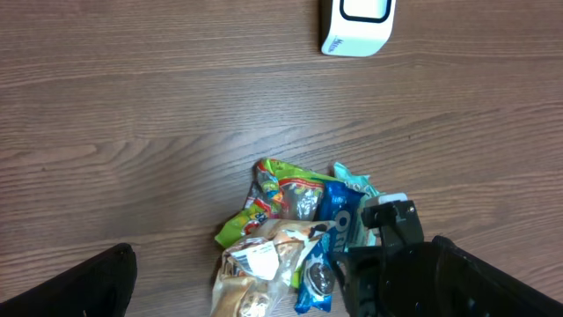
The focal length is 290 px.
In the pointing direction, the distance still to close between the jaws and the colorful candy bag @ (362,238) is 219 millimetres.
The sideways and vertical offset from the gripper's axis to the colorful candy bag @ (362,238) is 105 millimetres to the right and 184 millimetres down.
